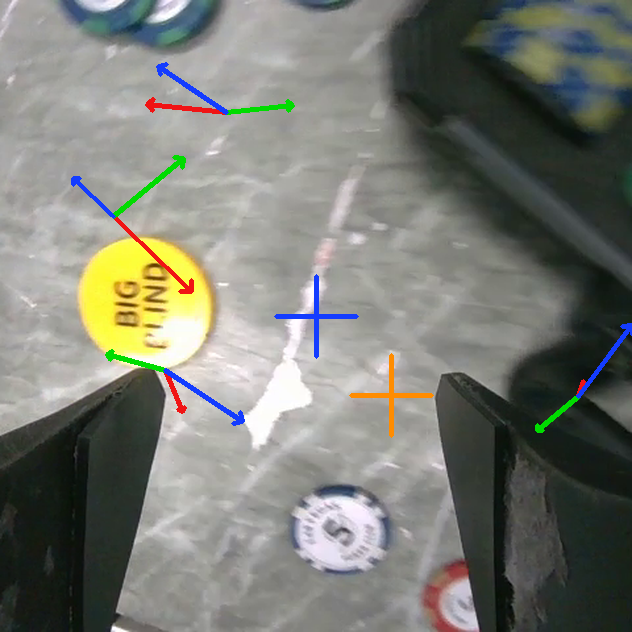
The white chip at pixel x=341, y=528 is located 11 cm from the end effector's fingertips.
